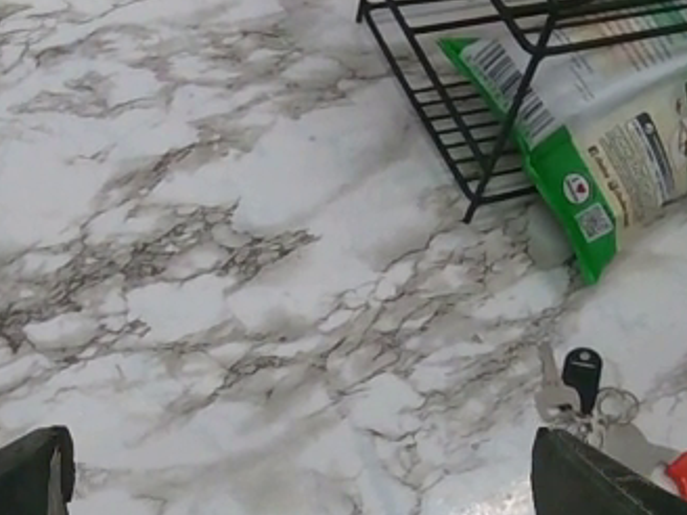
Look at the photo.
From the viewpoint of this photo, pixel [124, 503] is 413 millimeters away.
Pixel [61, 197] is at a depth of 516 millimeters.
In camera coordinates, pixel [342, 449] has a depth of 448 millimeters.
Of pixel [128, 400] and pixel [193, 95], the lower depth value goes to pixel [128, 400].
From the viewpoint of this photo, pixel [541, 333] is 510 millimeters away.
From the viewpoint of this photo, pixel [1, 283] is 476 millimeters away.
